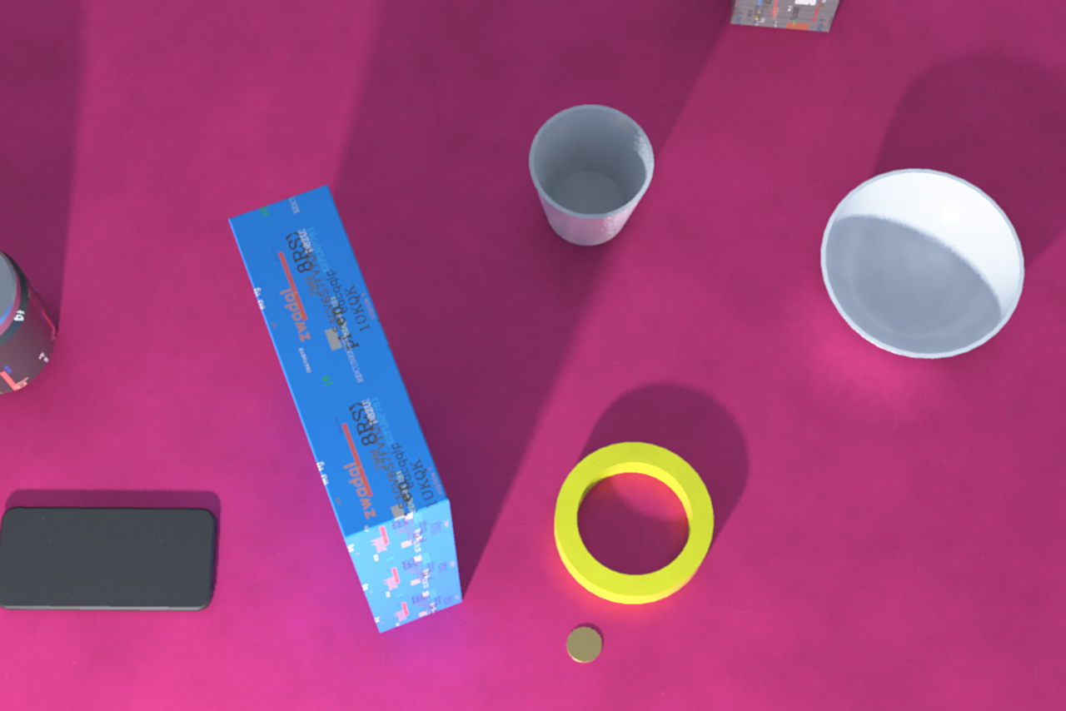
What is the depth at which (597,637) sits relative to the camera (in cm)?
121.6

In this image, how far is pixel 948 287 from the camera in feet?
4.247

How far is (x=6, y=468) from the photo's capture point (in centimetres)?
125.0

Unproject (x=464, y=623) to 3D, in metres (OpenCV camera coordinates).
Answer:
(-0.045, 0.176, 1.220)

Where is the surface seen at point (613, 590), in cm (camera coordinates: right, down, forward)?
(5.2, 15.2, 120.4)

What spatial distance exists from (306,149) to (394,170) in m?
0.065

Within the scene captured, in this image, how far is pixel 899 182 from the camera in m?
1.286

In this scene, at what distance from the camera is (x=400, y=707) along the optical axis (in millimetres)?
1203

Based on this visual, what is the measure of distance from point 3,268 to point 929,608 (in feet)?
2.099

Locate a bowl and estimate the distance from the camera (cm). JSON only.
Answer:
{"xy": [922, 263], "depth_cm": 130.0}

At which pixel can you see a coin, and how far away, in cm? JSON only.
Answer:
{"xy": [584, 644], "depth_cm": 121.5}

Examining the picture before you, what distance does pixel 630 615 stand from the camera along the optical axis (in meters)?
1.223

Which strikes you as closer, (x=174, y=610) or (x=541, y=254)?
(x=174, y=610)

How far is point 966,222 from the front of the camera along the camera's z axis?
1.293 metres

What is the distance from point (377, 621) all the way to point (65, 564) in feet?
0.704

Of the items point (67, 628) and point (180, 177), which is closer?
point (67, 628)

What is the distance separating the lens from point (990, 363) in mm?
1282

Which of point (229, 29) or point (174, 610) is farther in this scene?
point (229, 29)

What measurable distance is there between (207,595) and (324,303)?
30.5cm
